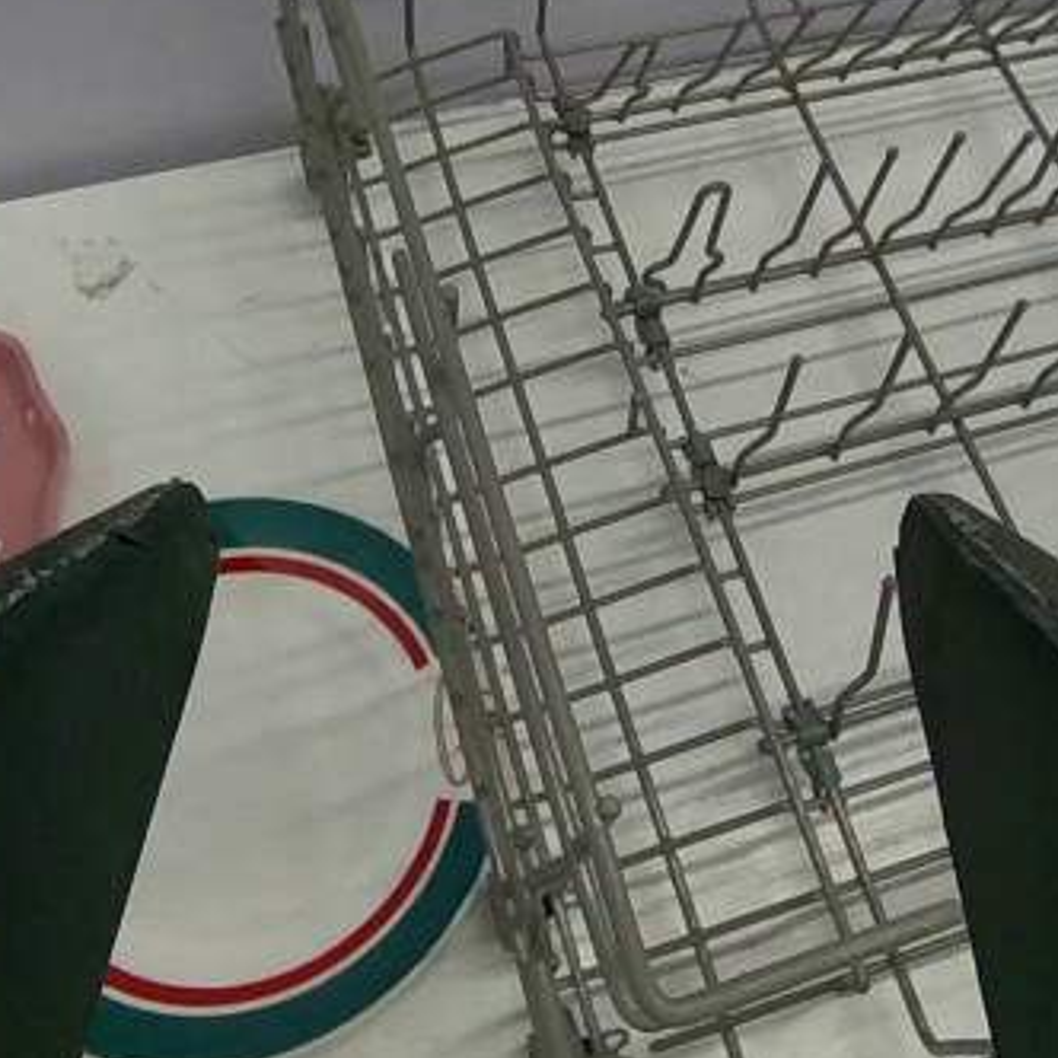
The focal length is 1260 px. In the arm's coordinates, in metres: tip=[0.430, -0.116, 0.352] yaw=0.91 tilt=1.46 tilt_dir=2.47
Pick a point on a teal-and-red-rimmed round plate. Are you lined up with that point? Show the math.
Teal-and-red-rimmed round plate: at (310, 865)
Where the gripper would land, going straight down: (498, 944)
Gap right in the image ≈ -0.066 m
Gap up in the image ≈ 0.025 m
Image right, in the arm's axes = (cos(yaw), sin(yaw)) = (cos(0.91), sin(0.91)) = (0.614, 0.790)
Image up, in the arm's axes = (-sin(yaw), cos(yaw)) = (-0.790, 0.614)
Move = gap right × image right + gap up × image up = -0.066 × (0.614, 0.790) + 0.025 × (-0.790, 0.614) = (-0.060, -0.037) m
New position = tip + move = (0.430, -0.116) + (-0.060, -0.037) = (0.370, -0.153) m
Length of the move = √((-0.060)² + (-0.037)²) = 0.070 m
Lined up (within 0.02 m)? 0.070 ≥ 0.02, so no
